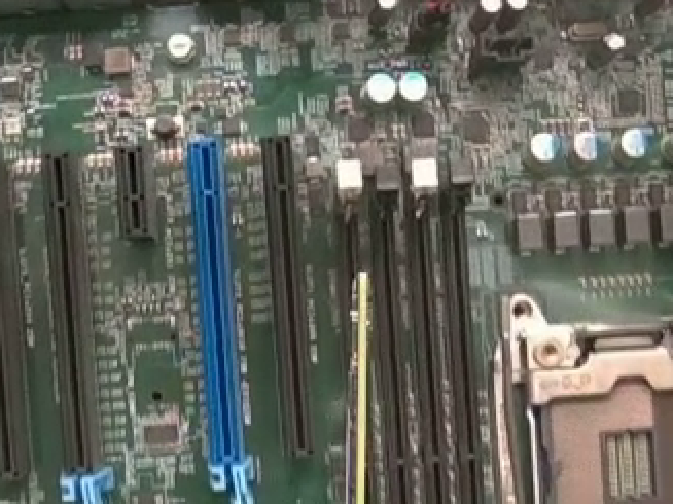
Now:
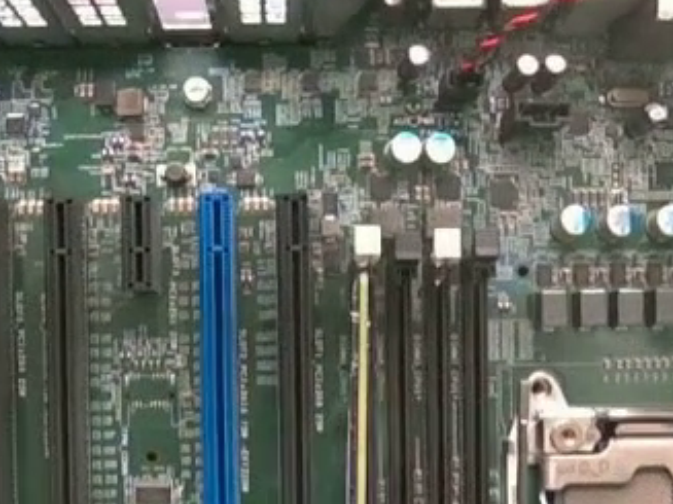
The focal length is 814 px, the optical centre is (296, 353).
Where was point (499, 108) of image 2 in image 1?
[466, 48]
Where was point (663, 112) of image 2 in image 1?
[621, 41]
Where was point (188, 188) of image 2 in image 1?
[177, 139]
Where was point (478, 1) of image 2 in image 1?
out of view
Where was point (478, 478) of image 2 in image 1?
[467, 398]
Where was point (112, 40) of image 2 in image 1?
[97, 3]
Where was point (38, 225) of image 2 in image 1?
[36, 182]
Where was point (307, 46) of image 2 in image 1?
out of view
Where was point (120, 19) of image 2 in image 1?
out of view
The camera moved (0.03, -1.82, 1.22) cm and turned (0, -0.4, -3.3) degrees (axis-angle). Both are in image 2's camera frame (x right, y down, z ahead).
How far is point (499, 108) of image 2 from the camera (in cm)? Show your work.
In image 1: (466, 48)
Lens distortion: small
Without the rotation = (466, 48) rotated by (0, 0.4, 3.3) degrees = (489, 58)
Disparity in y = 58 - 108 = -50 px
Pixels from centre = 58 - 353 = -295 px
Depth = (focal length * move down - pixels from centre * move ahead) / disparity = (814 * (-1.82) - (-295) * 1.22) / (-50) = (-1481.48 - (-359.9)) / (-50) = -1121.58 / (-50) = 22.4 cm
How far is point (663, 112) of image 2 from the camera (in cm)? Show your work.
In image 1: (621, 41)
Lens distortion: small
Without the rotation = (621, 41) rotated by (0, 0.4, 3.3) degrees = (645, 60)
Disparity in y = 60 - 112 = -52 px
Pixels from centre = 60 - 353 = -293 px
Depth = (focal length * move down - pixels from centre * move ahead) / disparity = (814 * (-1.82) - (-293) * 1.22) / (-52) = (-1481.48 - (-357.46)) / (-52) = -1124.02 / (-52) = 21.6 cm
